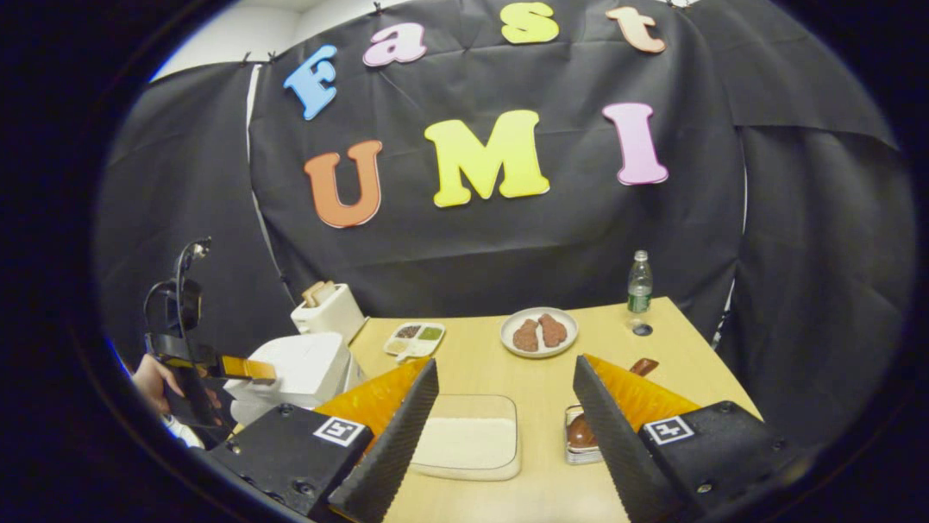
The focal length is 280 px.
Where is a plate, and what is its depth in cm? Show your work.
Pixel: (530, 314)
Edges: (500, 332), (577, 332)
Size in pixels = 577 - 500 = 77 px
True size ≈ 20.0 cm
Distance = focal length × true size / size in pixels = 280 × 20.0 / 77 = 72.7 cm
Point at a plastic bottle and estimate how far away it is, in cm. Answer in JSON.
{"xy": [641, 280], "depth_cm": 59.2}
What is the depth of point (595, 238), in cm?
83.0
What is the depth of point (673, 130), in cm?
72.3
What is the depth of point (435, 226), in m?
0.856
